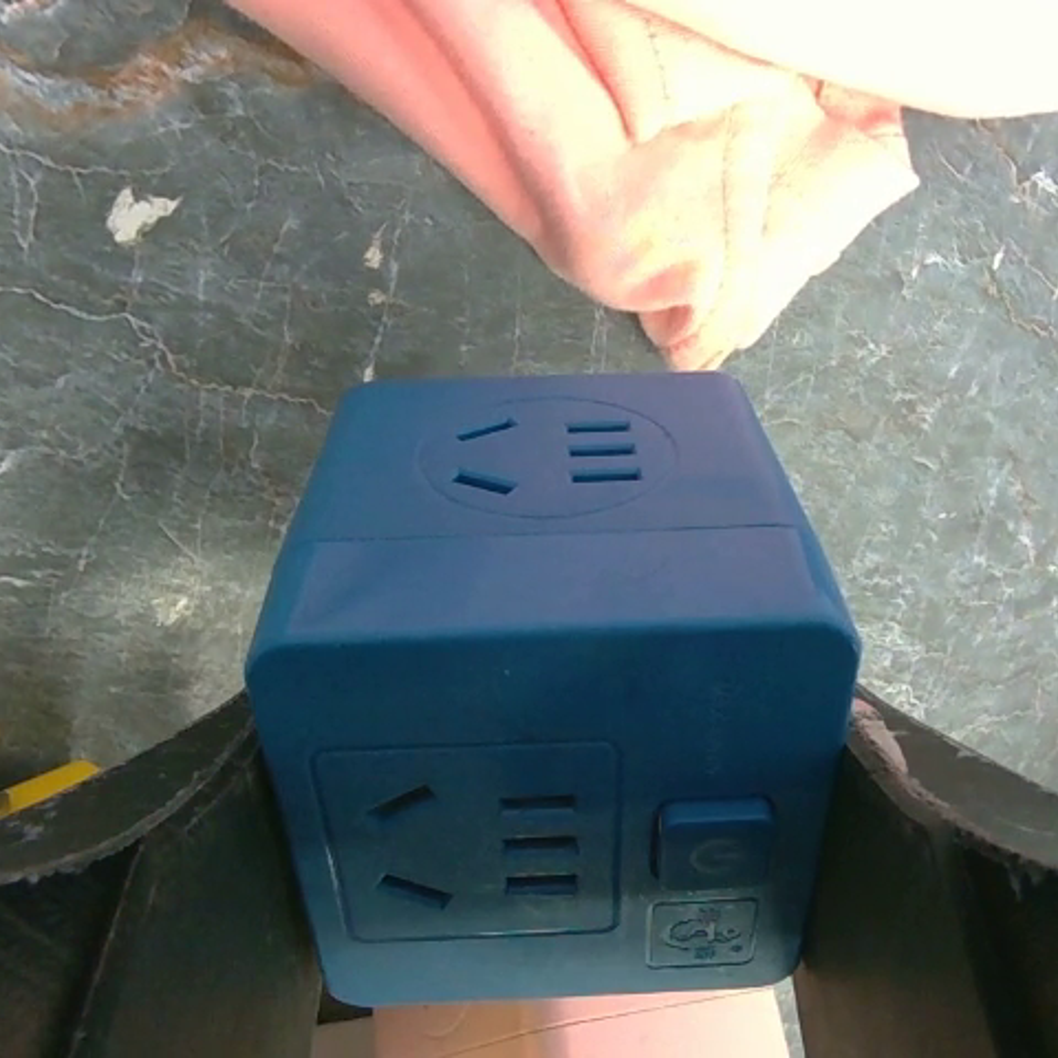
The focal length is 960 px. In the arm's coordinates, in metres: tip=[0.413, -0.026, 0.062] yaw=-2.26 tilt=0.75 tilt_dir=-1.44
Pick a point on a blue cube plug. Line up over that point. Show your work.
Blue cube plug: at (552, 666)
Going straight down, the gripper lands at: (420, 550)
Gap right in the picture ≈ -0.029 m, ignoring height (the point only appears right of the landing spot because of the viewpoint)
Gap up in the picture ≈ 0.027 m, ignoring height (the point only appears below the landing spot because of the viewpoint)
Picture right, in the arm's axes = (cos(yaw), sin(yaw)) = (cos(-2.26), sin(-2.26)) = (-0.636, -0.772)
Picture up, in the arm's axes = (-sin(yaw), cos(yaw)) = (0.772, -0.636)
Move = gap right * picture right + gap up * picture up = -0.029 * (-0.636, -0.772) + 0.027 * (0.772, -0.636) = (0.039, 0.005) m
Goal = tip + move = (0.413, -0.026) + (0.039, 0.005) = (0.452, -0.021) m
Length of the move = sqrt(0.039^2 + 0.005^2) = 0.039 m
Lined up before moving (within 0.02 m)? 0.039 >= 0.02, so no
